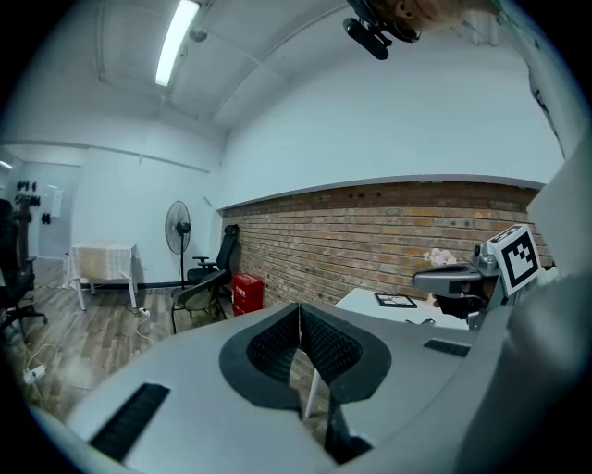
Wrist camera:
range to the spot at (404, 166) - 0.58 metres
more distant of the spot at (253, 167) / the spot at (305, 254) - The spot at (253, 167)
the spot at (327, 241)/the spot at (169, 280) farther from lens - The spot at (169, 280)
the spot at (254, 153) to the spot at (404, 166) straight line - 1.60 metres
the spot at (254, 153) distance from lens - 1.55 metres
